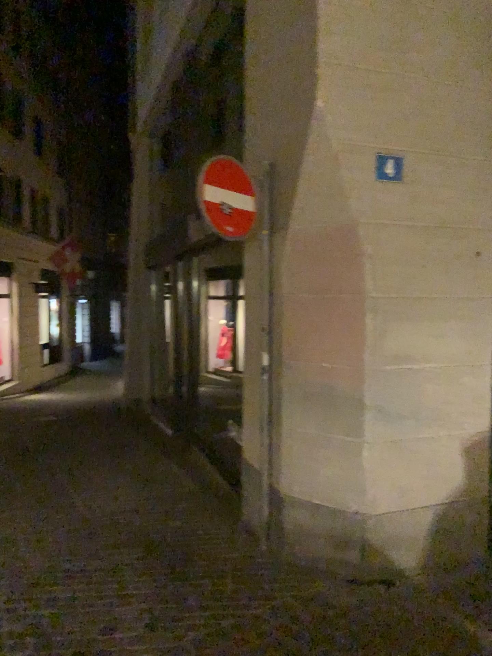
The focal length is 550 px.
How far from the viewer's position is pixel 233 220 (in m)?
3.56

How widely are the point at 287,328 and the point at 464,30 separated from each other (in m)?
2.19

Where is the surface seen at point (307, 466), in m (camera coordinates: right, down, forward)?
(0.40, 0.93, 3.52)

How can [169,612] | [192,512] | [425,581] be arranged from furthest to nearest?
[192,512] > [425,581] > [169,612]

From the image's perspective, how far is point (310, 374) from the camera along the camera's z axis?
347 cm

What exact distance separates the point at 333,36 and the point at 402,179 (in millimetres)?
913

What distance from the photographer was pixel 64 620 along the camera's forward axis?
2.83 metres

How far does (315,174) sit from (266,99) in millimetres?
662

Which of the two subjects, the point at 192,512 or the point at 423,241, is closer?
the point at 423,241

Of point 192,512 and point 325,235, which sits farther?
point 192,512

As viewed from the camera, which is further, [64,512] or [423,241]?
[64,512]

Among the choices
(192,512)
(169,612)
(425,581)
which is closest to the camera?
(169,612)

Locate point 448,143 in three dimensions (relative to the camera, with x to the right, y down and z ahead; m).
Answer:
(1.27, -1.11, 3.43)

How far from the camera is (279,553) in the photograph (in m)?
3.62

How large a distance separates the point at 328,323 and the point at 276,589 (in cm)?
159

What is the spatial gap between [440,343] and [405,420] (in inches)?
21.1

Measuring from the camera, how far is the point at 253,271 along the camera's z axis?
369cm

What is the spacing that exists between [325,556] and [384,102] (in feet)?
9.25

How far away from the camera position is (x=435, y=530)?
11.7 feet

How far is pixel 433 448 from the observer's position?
350 cm

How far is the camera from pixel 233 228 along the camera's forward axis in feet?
11.8

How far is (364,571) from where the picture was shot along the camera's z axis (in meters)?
3.37

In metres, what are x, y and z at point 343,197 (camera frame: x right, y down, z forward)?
(0.59, -0.74, 3.29)
